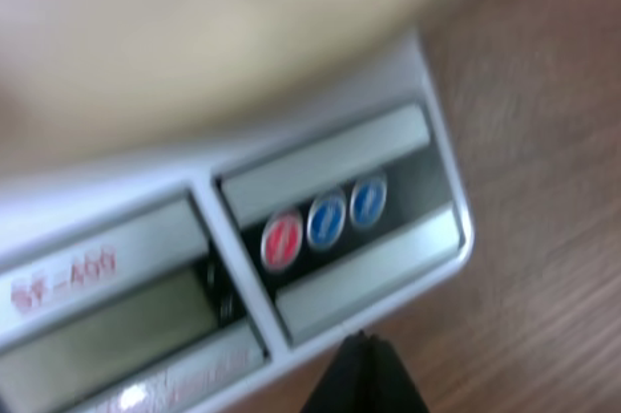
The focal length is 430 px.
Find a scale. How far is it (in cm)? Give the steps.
Location: (164, 270)
Edge pixels: (151, 149), (236, 401)
Size in the image = √((236 − 151)² + (401 − 149)²) = 266 px
Real size ≈ 7.3 cm
Depth = focal length × real size ÷ size in the image = 430 × 7.3 ÷ 266 = 11.8 cm
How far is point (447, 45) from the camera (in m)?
0.162
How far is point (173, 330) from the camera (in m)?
0.113
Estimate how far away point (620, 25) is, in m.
0.195
